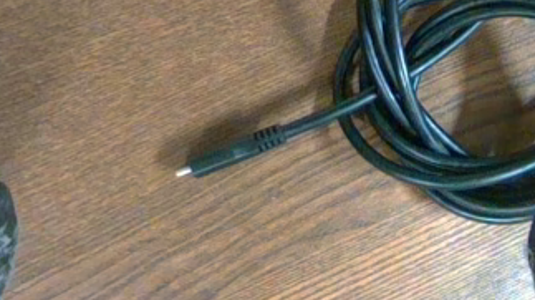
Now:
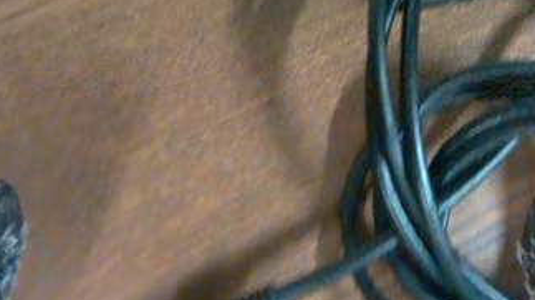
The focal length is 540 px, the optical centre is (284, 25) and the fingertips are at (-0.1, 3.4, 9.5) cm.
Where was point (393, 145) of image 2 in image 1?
[376, 18]
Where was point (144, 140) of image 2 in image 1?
[180, 17]
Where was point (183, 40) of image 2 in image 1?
out of view
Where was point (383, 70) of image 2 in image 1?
out of view
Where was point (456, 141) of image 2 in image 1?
[427, 25]
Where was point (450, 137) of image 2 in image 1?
[423, 22]
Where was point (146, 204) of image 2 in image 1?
[180, 67]
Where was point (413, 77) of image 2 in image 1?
out of view
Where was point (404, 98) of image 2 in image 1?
out of view
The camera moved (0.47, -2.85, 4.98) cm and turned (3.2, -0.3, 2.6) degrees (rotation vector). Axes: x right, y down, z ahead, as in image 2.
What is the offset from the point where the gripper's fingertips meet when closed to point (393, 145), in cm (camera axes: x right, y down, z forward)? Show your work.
Same point in image 1: (376, 18)
Lens distortion: small
With the camera's turn undone = (376, 18) rotated by (-3.2, 0.3, -2.6) degrees = (379, 44)
Disparity in y = 44 - 145 = -101 px
Pixels from centre = 44 - 25 = 19 px
Depth = (focal length * move down - pixels from centre * move ahead) / disparity = (540 * (-2.85) - 19 * 4.98) / (-101) = (-1539 - 94.62) / (-101) = -1633.62 / (-101) = 16.2 cm
Right of the camera = (x - centre x) * depth / focal length = (393 - 284) * 16.2 / 540 = 3.3 cm
Down from the camera = (y - centre y) * depth / focal length = (145 - 25) * 16.2 / 540 = 3.6 cm
From the fingertips = (right, down, depth) - fingertips = (3.3, 3.6, 16.2) - (-0.1, 3.4, 9.5) = (3.4, 0.2, 6.7) cm
If I closed now, would that point be between the fingertips? no
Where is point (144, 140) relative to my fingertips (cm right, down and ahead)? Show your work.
Same point in image 1: (180, 17)
Lens distortion: small
With the camera's turn undone = (180, 17) rotated by (-3.2, 0.3, -2.6) degrees = (183, 52)
Disparity in y = 52 - 140 = -88 px
Pixels from centre = 52 - 25 = 27 px
Depth = (focal length * move down - pixels from centre * move ahead) / disparity = (540 * (-2.85) - 27 * 4.98) / (-88) = (-1539 - 134.46) / (-88) = -1673.46 / (-88) = 19.0 cm
Right of the camera = (x - centre x) * depth / focal length = (144 - 284) * 19.0 / 540 = -4.9 cm
Down from the camera = (y - centre y) * depth / focal length = (140 - 25) * 19.0 / 540 = 4.0 cm
From the fingertips = (right, down, depth) - fingertips = (-4.9, 4.0, 19.0) - (-0.1, 3.4, 9.5) = (-4.8, 0.6, 9.5) cm
If I closed now, would that point be between the fingertips? no
